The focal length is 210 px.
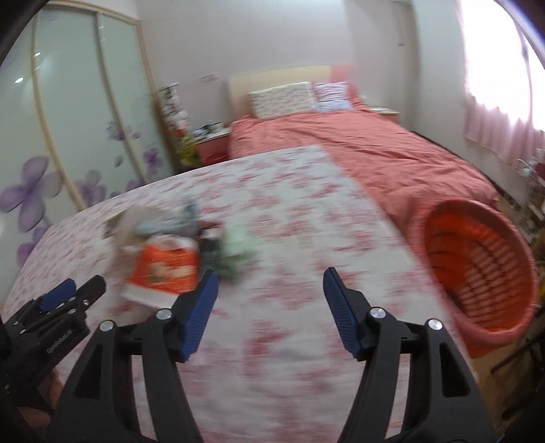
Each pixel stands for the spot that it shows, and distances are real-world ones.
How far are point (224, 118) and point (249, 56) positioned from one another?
0.821 m

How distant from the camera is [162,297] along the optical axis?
171 mm

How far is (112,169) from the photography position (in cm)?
122.4

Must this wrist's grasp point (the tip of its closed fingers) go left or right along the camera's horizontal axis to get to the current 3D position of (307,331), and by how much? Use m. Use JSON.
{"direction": "right", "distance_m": 0.031}

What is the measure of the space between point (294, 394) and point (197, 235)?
0.201m

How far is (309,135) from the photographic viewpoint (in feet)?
4.681

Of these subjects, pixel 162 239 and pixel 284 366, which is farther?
pixel 162 239

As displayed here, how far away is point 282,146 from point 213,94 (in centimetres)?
142.1

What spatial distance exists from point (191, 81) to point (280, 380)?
2628 millimetres

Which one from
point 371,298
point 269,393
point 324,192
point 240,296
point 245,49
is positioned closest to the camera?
point 269,393

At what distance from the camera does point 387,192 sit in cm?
71.5

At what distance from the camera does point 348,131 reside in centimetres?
140.2

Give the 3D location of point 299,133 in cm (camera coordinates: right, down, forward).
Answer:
(21.4, -67.8, 149.1)

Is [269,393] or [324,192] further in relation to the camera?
[324,192]

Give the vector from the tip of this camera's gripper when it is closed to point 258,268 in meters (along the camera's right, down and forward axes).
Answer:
(-0.016, 0.017, 0.109)

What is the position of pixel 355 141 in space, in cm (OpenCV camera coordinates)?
(55.3, -53.4, 122.6)

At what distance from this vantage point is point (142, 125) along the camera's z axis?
1.652 metres

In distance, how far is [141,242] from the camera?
0.216 meters

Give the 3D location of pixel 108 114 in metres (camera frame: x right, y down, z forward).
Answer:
(-1.318, -0.875, 1.133)

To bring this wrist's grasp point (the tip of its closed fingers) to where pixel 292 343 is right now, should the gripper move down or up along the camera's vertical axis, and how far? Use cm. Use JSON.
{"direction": "down", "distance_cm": 7.1}

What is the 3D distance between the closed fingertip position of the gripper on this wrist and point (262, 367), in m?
0.091

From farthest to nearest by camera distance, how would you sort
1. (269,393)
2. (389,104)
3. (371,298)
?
(389,104)
(371,298)
(269,393)

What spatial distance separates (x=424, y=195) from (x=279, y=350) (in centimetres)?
80.6

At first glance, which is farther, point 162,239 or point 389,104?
point 389,104

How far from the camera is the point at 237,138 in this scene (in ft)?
5.499

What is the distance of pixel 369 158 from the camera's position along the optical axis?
1.000 m

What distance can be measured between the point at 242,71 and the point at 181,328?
2544mm
